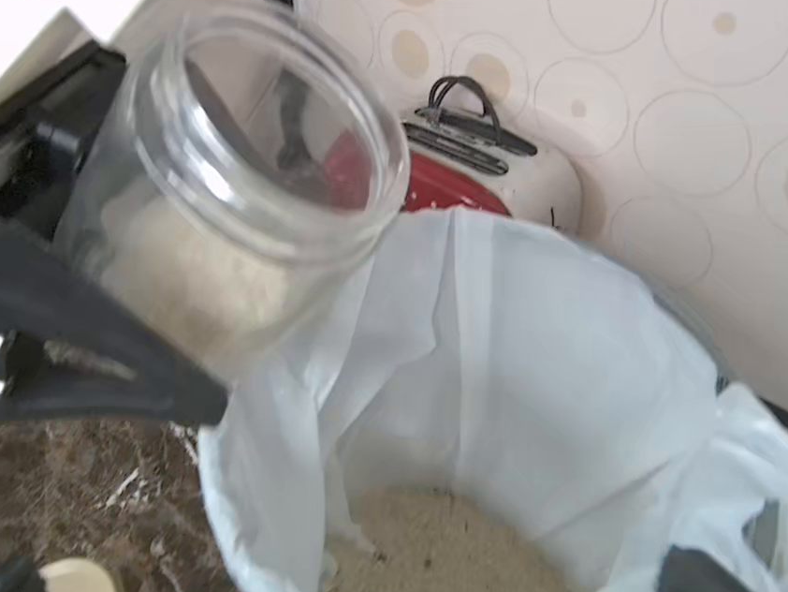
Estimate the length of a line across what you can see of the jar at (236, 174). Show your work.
Actual span ≈ 9.2 cm
Edges: (130, 311), (338, 45)
Span in the image = √((338 - 130)² + (311 - 45)²) = 338 px
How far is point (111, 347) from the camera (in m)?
0.169
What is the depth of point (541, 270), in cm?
39.7
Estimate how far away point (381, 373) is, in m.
0.403
